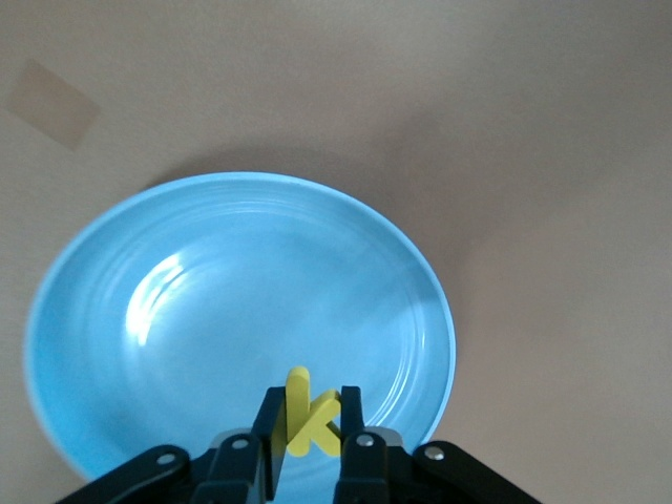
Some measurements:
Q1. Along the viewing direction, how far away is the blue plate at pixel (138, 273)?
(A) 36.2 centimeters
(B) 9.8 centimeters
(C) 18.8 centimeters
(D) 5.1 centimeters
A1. (C) 18.8 centimeters

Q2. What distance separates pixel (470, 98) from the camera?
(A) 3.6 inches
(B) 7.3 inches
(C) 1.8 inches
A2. (B) 7.3 inches

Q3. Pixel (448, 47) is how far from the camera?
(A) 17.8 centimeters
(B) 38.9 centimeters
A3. (A) 17.8 centimeters

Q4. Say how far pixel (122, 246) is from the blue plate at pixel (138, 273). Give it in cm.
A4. 1.6 centimeters

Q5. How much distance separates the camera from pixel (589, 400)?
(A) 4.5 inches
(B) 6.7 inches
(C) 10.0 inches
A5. (C) 10.0 inches

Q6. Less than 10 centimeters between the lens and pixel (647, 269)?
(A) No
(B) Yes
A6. (A) No

